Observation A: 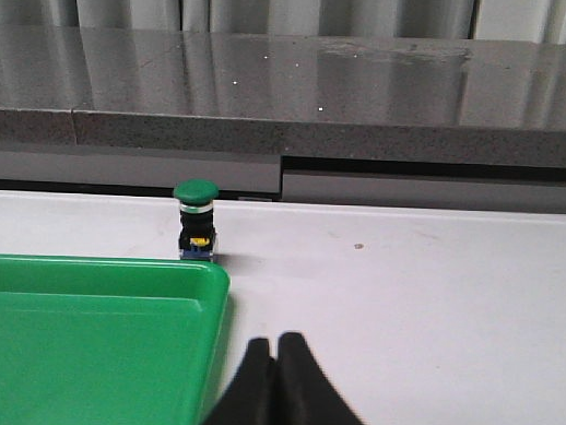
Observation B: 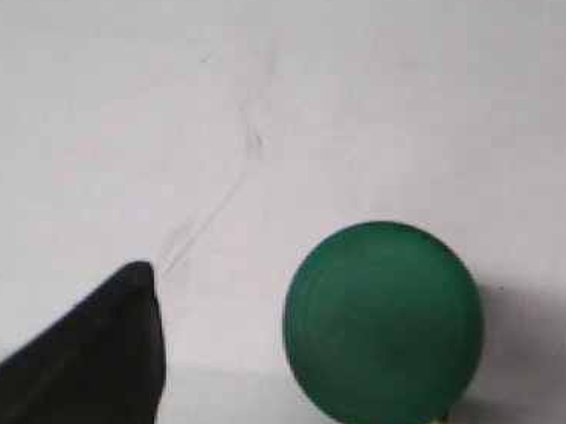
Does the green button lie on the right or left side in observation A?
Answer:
Left.
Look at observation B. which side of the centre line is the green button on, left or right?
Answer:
Right.
